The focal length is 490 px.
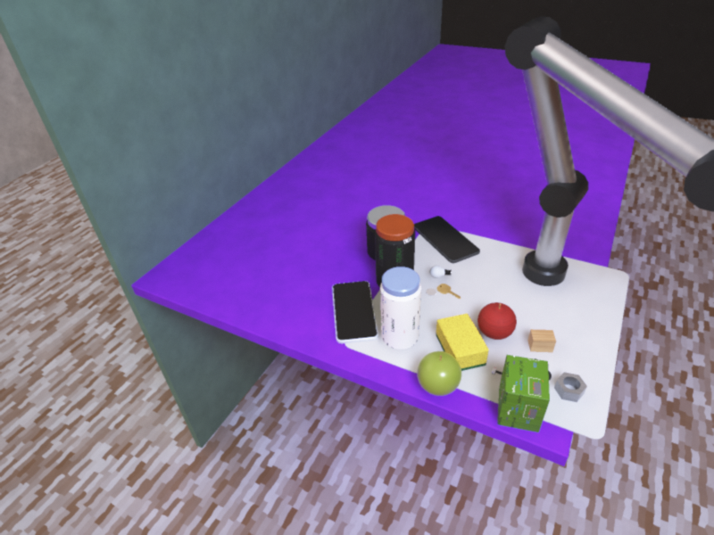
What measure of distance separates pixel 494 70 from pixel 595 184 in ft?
2.92

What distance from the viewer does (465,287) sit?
968 mm

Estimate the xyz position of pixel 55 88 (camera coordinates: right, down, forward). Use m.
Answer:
(-0.482, -0.286, 0.783)

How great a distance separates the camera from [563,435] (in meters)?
0.71

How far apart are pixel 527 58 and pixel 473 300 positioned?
42.9cm

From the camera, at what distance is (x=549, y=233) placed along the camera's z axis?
0.90 metres

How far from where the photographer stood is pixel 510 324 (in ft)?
2.70

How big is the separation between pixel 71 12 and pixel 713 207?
0.94m

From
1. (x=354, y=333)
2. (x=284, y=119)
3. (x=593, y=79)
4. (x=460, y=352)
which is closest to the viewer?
(x=593, y=79)

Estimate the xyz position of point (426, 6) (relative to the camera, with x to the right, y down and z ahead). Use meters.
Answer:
(0.283, -1.069, 2.005)

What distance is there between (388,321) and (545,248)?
0.35m

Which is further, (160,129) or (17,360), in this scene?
(17,360)

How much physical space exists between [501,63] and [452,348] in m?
1.59

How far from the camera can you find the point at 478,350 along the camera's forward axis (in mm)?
791

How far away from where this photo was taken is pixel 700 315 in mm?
1722

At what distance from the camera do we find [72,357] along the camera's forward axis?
1.71 metres

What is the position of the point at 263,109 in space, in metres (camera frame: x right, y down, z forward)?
(-0.239, -0.407, 1.257)

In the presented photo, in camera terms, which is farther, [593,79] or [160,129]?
[160,129]

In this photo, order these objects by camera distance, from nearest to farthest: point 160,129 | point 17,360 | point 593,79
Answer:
point 593,79 → point 160,129 → point 17,360

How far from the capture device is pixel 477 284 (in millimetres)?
973

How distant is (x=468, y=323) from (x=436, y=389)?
0.15 meters

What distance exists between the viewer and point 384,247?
89.6 centimetres

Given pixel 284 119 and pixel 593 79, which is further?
pixel 284 119
